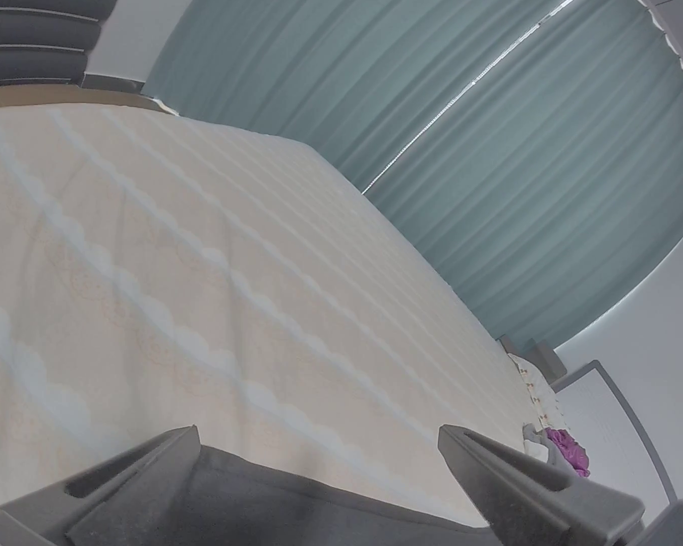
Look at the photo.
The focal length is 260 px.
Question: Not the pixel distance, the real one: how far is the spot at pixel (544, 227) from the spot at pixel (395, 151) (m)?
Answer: around 0.94 m

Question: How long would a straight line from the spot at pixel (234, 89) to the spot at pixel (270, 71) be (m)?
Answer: around 0.23 m

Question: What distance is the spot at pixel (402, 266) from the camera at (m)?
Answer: around 0.69 m

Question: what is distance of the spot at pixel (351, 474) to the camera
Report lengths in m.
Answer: around 0.15 m

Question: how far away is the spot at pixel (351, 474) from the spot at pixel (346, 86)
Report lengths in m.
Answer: around 1.52 m

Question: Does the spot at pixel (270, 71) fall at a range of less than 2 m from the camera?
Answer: yes

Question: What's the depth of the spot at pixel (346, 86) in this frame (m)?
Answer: around 1.21 m

